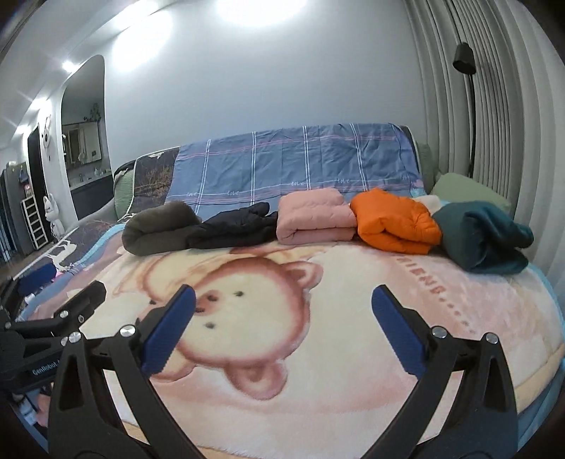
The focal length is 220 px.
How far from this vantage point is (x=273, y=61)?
1.191 m

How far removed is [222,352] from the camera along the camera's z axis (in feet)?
0.900

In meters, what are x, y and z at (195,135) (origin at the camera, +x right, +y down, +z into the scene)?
(-0.630, -0.652, 1.396)

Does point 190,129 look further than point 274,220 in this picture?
Yes

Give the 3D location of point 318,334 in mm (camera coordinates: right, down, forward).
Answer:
(52, 161, 290)

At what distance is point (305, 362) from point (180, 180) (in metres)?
1.290

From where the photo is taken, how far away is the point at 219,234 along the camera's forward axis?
1.901ft

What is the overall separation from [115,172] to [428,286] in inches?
80.90

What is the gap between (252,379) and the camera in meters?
0.231

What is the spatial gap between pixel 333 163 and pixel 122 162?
70.13 inches

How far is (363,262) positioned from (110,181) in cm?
386.0

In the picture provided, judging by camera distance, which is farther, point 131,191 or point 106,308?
point 131,191

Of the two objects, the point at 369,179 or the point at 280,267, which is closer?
the point at 280,267

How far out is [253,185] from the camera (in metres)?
1.196

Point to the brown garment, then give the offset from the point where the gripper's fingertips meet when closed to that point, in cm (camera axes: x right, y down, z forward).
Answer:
[159, 228], offset (-38.6, -2.8, 47.5)

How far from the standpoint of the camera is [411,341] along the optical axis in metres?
0.067

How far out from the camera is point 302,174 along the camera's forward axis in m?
1.175

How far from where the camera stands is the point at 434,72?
3.084ft
